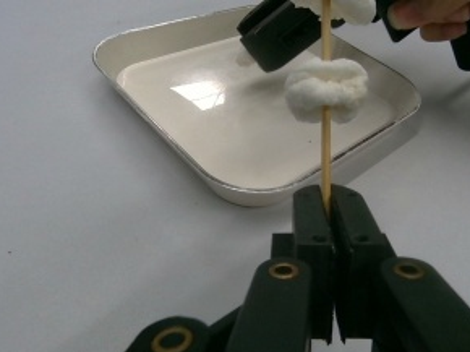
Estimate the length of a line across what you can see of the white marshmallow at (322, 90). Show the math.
True size ≈ 2.0 cm
Edge pixels: (287, 90), (367, 90)
Apparent size = 367 - 287 = 80 px
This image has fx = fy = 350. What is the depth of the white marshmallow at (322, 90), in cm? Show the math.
Depth = focal length × true size / apparent size = 350 × 2.0 / 80 = 8.8 cm
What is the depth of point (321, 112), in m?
0.089
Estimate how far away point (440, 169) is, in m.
0.199
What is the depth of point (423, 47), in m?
0.304
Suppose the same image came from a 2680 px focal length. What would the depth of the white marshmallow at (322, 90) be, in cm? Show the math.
Depth = focal length × true size / apparent size = 2680 × 2.0 / 80 = 67.0 cm
